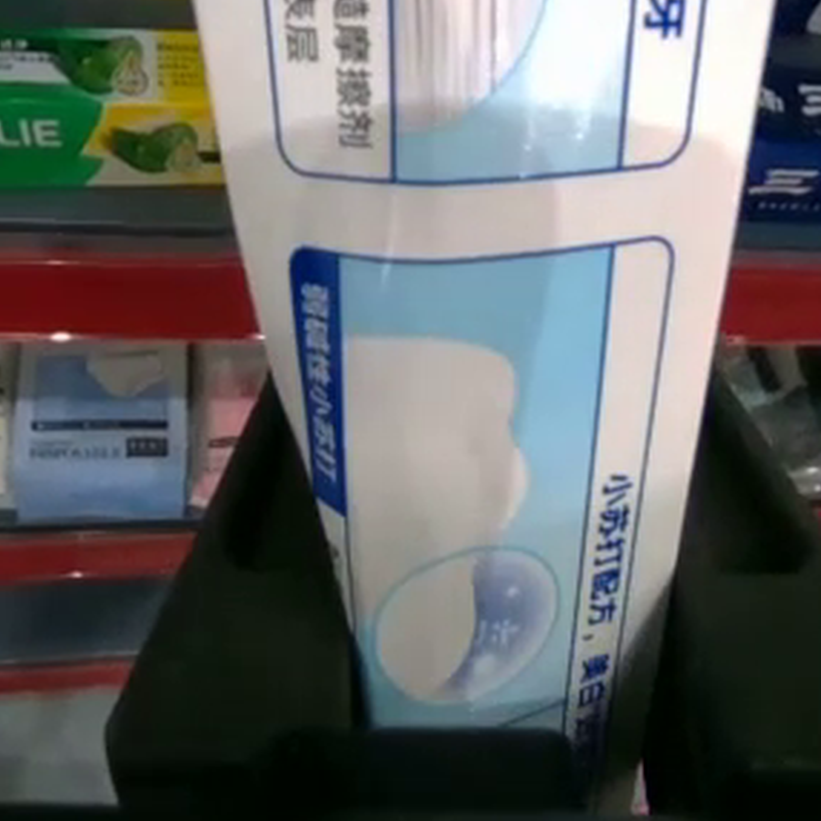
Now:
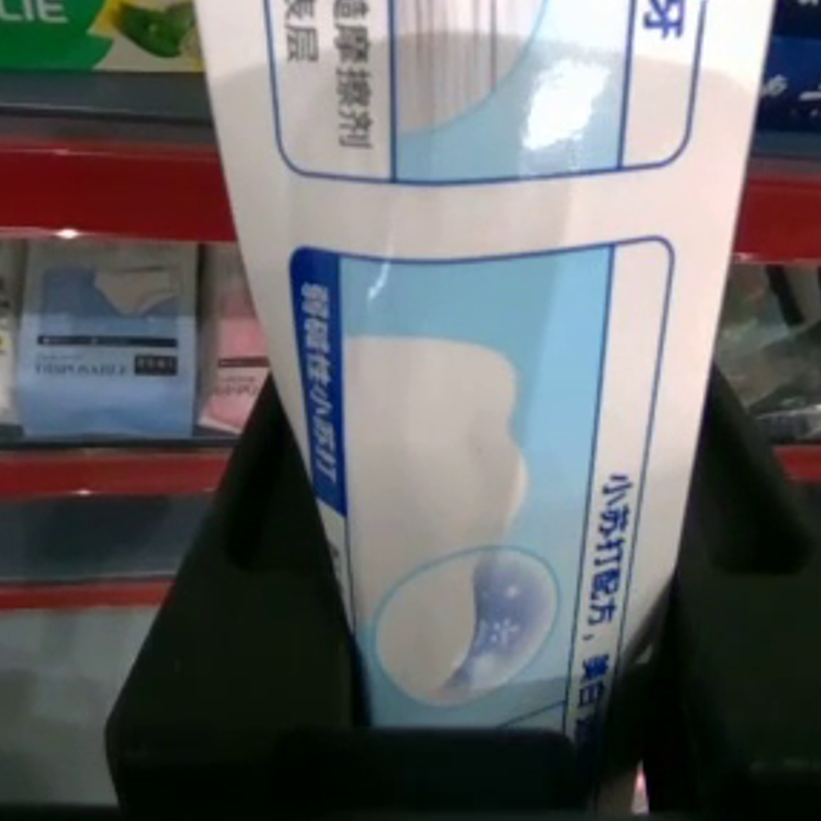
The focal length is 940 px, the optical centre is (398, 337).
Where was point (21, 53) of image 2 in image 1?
[18, 173]
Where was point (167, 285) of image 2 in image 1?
[159, 368]
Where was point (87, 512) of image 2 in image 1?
[78, 594]
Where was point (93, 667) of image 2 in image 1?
[86, 751]
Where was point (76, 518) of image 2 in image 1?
[69, 598]
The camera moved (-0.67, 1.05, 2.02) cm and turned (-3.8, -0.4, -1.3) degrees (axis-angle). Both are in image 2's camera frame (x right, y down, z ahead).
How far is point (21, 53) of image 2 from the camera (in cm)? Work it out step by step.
In image 1: (18, 173)
Lens distortion: small
Corrected for the turn = (18, 173) rotated by (3.8, 0.4, 1.3) degrees = (25, 100)
Parallax in y = 100 - 53 = 47 px
Pixels from centre = 100 - 337 = -237 px
Depth = (focal length * move down - pixels from centre * move ahead) / parallax = (940 * 1.05 - (-237) * 2.02) / 47 = (987 - (-478.74)) / 47 = 1465.74 / 47 = 31.2 cm
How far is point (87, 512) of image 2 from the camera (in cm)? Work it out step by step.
In image 1: (78, 594)
Lens distortion: small
Corrected for the turn = (78, 594) rotated by (3.8, 0.4, 1.3) degrees = (85, 521)
Parallax in y = 521 - 512 = 9 px, too small to triangulate
Estimated depth ≈ 104.6 cm
